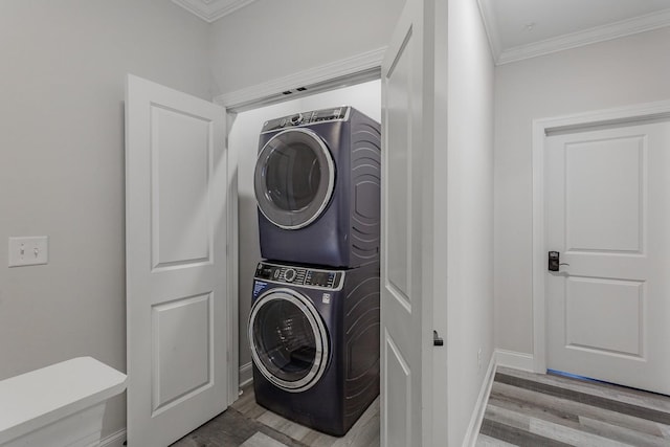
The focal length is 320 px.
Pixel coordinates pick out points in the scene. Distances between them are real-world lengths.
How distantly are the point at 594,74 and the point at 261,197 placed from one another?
260 centimetres

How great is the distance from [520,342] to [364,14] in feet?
8.83

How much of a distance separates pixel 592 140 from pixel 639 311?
1.31m

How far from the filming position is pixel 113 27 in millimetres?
1677

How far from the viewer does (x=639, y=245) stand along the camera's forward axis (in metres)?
2.37

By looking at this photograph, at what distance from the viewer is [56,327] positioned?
149 cm

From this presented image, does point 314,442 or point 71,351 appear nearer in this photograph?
point 71,351

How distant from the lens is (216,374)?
6.68 feet

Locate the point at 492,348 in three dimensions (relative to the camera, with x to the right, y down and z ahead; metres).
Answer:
(1.29, 1.02, 2.65)

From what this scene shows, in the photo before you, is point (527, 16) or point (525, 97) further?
point (525, 97)

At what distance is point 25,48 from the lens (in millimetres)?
1400

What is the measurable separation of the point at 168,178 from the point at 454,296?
1.57 m

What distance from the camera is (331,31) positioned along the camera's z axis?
1.70 meters

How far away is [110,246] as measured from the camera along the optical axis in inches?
66.0

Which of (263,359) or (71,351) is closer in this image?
(71,351)

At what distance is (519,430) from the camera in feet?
6.27

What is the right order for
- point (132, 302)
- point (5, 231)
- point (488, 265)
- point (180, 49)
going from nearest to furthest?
1. point (5, 231)
2. point (132, 302)
3. point (180, 49)
4. point (488, 265)

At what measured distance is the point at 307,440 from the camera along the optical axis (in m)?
1.83

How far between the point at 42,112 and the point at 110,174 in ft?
1.19

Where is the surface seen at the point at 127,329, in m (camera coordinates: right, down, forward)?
(-1.04, 0.53, 1.62)

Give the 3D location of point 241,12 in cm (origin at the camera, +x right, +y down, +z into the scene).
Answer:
(-58, -132, 202)

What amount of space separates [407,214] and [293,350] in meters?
1.43

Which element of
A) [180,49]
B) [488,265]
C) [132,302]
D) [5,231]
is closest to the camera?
[5,231]
